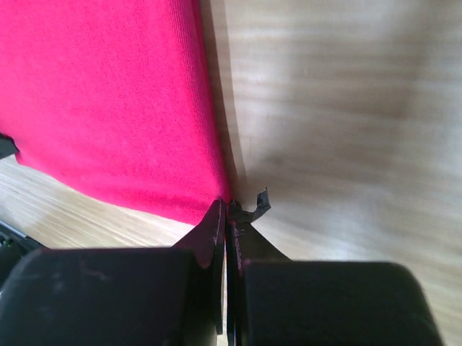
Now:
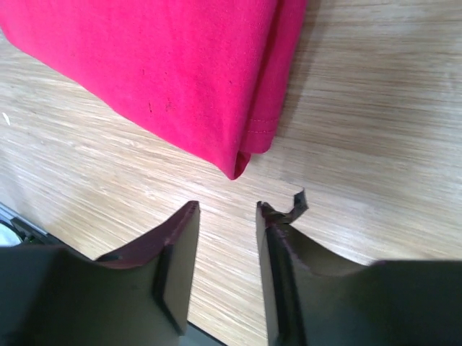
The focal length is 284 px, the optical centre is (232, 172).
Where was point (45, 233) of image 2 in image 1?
[23, 236]
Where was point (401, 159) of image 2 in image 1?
[425, 117]
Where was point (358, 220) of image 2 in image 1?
[365, 206]
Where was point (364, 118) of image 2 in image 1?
[370, 61]
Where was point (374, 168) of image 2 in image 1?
[385, 133]
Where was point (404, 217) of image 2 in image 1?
[428, 199]
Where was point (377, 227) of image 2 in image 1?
[391, 214]
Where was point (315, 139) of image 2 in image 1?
[304, 99]
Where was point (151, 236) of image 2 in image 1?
on the gripper
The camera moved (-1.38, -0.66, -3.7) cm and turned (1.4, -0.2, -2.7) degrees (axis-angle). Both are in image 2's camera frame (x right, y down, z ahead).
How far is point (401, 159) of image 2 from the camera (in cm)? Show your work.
Same point in image 1: (425, 117)
Lens distortion: small
Without the rotation = (425, 117) rotated by (-1.4, 0.2, 2.7) degrees = (428, 133)
Disparity in x = 428 − 401 = 27 px
Pixels from centre = 428 − 232 = 196 px
Depth = (focal length × move right − pixels from centre × move ahead) ÷ disparity = (284 × (-1.38) − 196 × (-3.7)) ÷ 27 = (-391.92 − (-725.2)) ÷ 27 = 333.28 ÷ 27 = 12.3 cm
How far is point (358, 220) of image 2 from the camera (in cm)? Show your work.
Same point in image 1: (365, 206)
Lens distortion: small
Without the rotation = (365, 206) rotated by (-1.4, 0.2, 2.7) degrees = (365, 219)
Disparity in x = 365 − 358 = 7 px, too small to triangulate
Depth by eye ≈ 15.2 cm
